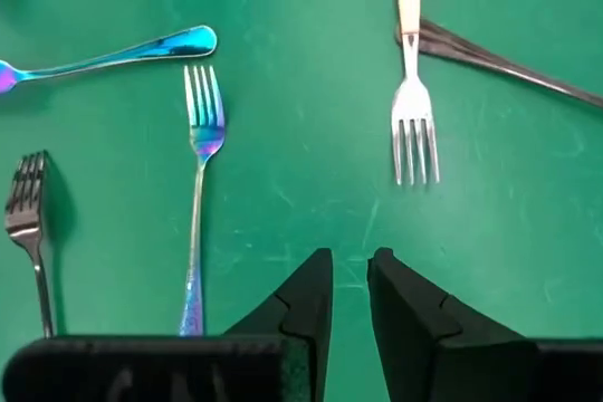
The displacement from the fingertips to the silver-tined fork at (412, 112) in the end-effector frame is 47 mm to the right, 30 mm up and 128 mm forward.
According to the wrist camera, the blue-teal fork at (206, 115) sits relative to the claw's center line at 26 mm up.
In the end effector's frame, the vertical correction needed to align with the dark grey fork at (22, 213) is 33 mm down.
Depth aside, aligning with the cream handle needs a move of 47 mm to the right and 82 mm up.
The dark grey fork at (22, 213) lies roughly 238 mm from the fingertips.
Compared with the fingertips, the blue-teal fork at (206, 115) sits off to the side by 83 mm to the left.
